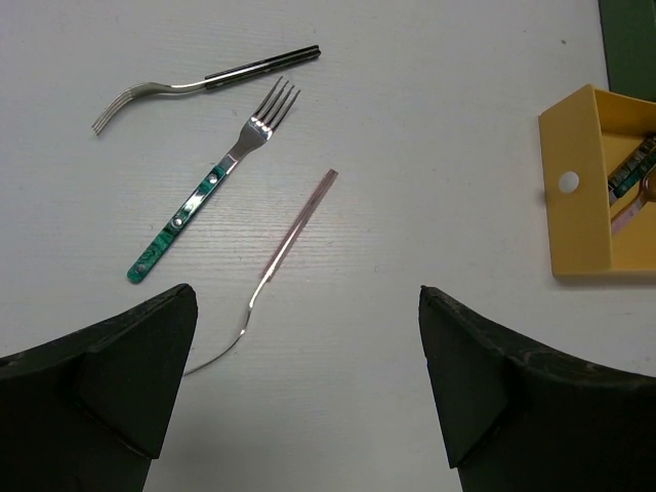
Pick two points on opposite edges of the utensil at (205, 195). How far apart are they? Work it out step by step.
Real span ≈ 22.3 cm
Opposite edges: (138, 282), (292, 85)
Span in the image = √((292 - 138)² + (282 - 85)²) = 250 px
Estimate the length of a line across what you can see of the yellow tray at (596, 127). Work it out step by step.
Real span ≈ 18.6 cm
Opposite edges: (597, 89), (597, 273)
Span in the image = 273 - 89 = 184 px
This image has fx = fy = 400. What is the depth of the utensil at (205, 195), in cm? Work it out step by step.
Depth = focal length × real span / span in the image = 400 × 22.3 / 250 = 35.7 cm
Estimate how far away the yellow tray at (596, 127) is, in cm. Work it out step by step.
Depth = focal length × real span / span in the image = 400 × 18.6 / 184 = 40.4 cm
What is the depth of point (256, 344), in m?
0.335
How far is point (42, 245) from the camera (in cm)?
30.5
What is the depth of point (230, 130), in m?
0.356
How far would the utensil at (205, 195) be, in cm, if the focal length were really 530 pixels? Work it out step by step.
Depth = focal length × real span / span in the image = 530 × 22.3 / 250 = 47.3 cm
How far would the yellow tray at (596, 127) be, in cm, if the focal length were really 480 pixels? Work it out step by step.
Depth = focal length × real span / span in the image = 480 × 18.6 / 184 = 48.5 cm
